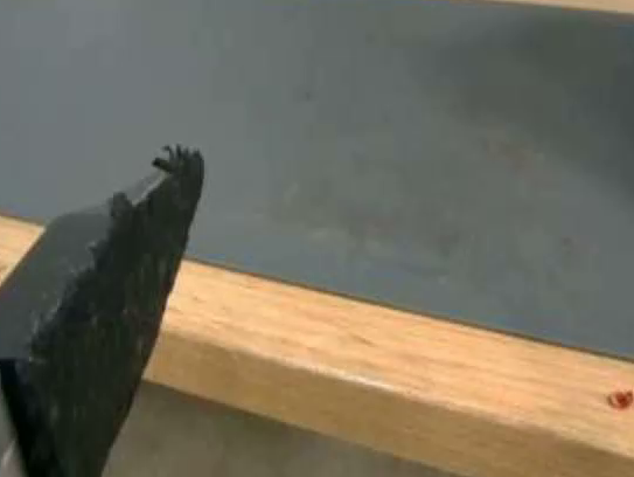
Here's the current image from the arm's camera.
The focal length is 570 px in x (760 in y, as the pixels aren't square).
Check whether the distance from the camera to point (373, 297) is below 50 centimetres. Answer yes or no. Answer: yes
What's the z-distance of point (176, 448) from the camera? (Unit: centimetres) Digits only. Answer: 128.0
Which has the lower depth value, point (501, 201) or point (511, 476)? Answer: point (511, 476)
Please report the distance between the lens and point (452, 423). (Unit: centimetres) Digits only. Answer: 20.2
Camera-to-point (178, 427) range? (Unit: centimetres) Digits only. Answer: 131.6
